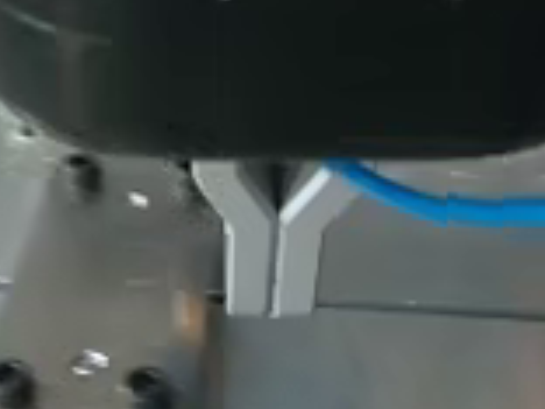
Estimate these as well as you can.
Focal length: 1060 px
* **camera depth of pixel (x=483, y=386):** 23.5 centimeters
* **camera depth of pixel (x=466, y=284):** 26.2 centimeters
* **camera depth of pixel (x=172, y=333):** 24.1 centimeters
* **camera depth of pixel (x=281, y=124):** 8.9 centimeters
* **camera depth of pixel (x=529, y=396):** 23.3 centimeters
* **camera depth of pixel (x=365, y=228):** 28.0 centimeters
